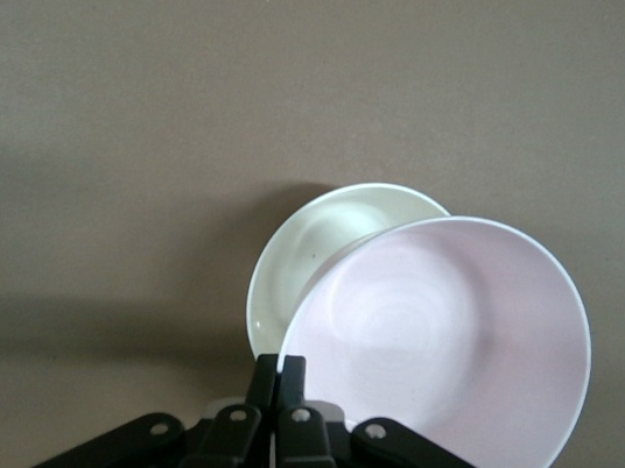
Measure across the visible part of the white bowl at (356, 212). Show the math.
Actual span ≈ 10.1 cm
Edge pixels: (247, 313), (404, 186)
Apparent span = √((404 − 247)² + (313 − 186)²) = 202 px
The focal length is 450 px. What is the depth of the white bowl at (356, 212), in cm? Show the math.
Distance from the camera = focal length × actual span ÷ apparent span = 450 × 10.1 ÷ 202 = 22.5 cm
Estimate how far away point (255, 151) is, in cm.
23.4
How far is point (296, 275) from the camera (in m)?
0.233
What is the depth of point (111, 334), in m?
0.226
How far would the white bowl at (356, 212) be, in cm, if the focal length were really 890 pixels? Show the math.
Distance from the camera = focal length × actual span ÷ apparent span = 890 × 10.1 ÷ 202 = 44.5 cm
